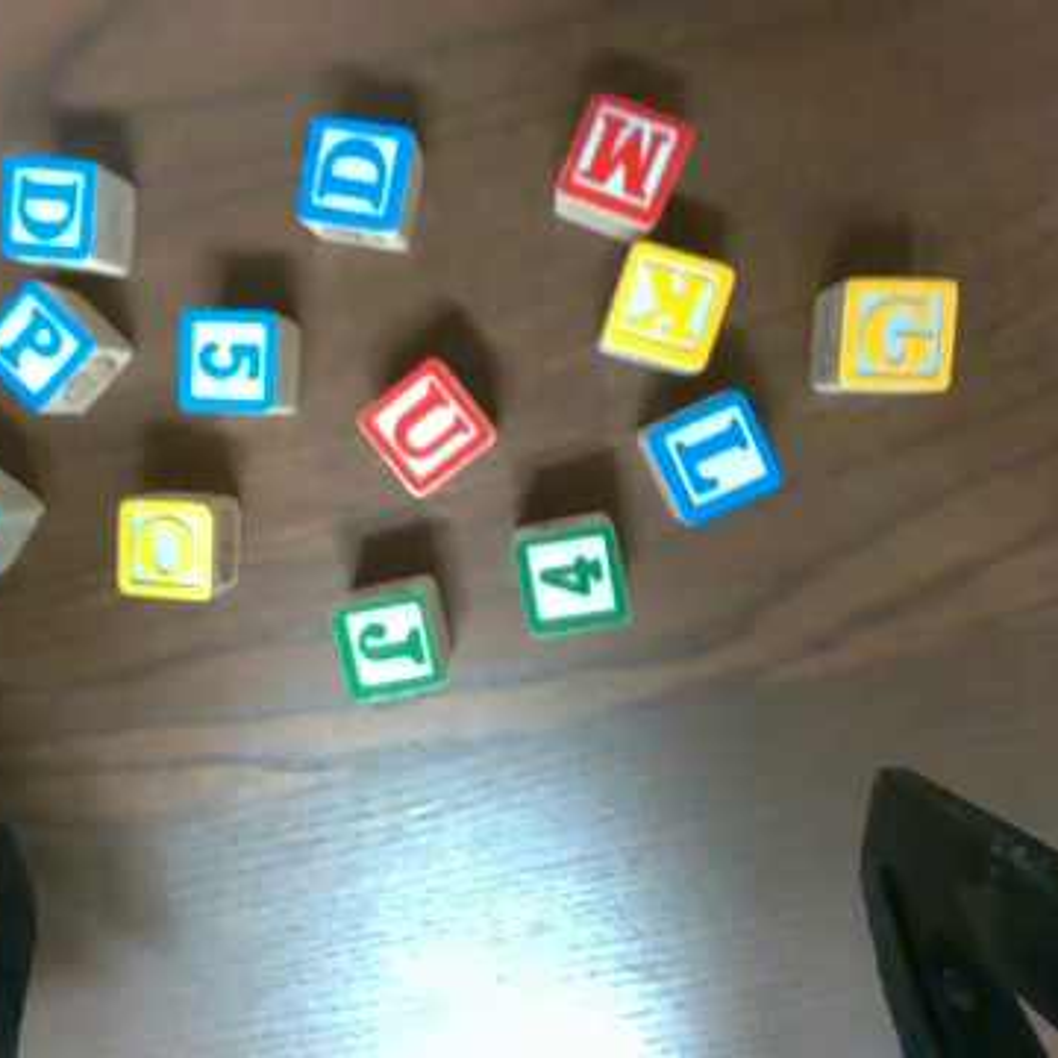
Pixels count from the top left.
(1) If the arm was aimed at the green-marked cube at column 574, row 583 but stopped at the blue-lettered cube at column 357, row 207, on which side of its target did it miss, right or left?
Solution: left
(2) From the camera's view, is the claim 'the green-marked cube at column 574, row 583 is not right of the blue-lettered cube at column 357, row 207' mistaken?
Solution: yes
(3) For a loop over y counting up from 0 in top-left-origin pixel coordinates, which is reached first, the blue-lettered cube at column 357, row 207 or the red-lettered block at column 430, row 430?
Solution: the blue-lettered cube
